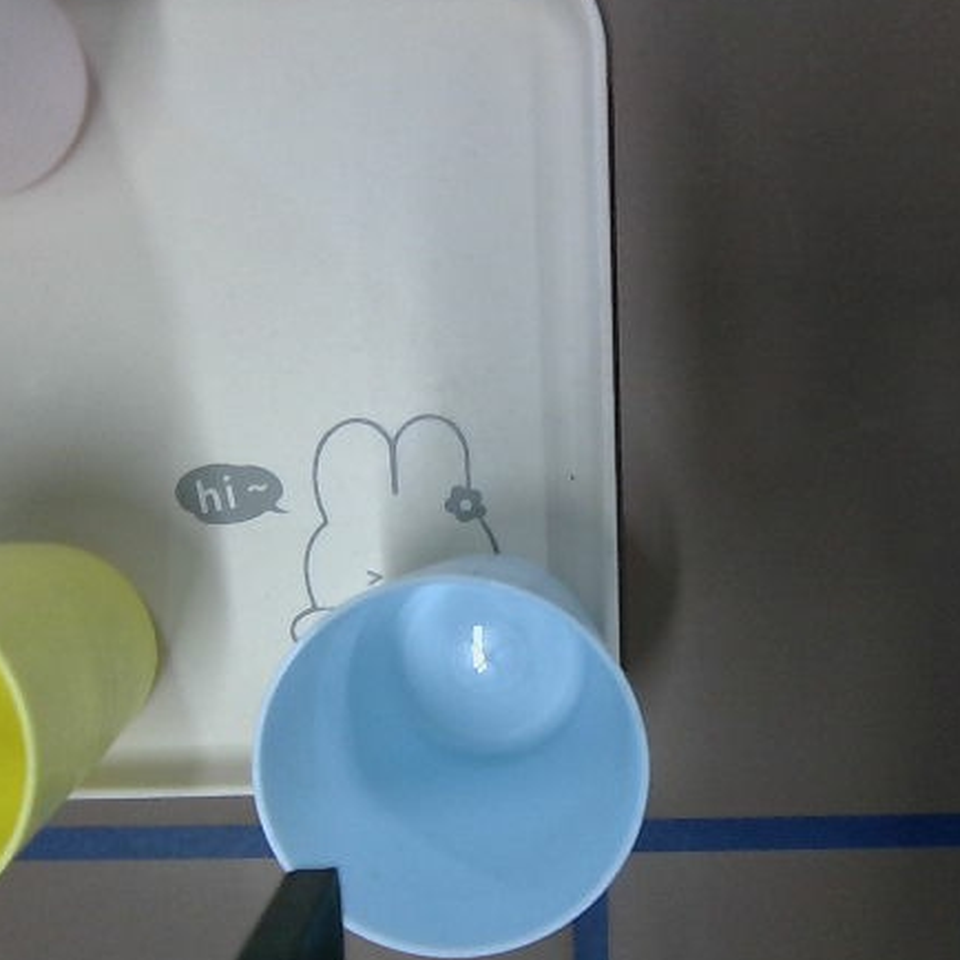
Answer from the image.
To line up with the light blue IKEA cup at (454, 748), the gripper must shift left.
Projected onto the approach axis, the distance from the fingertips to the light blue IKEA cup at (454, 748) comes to 8.5 cm.
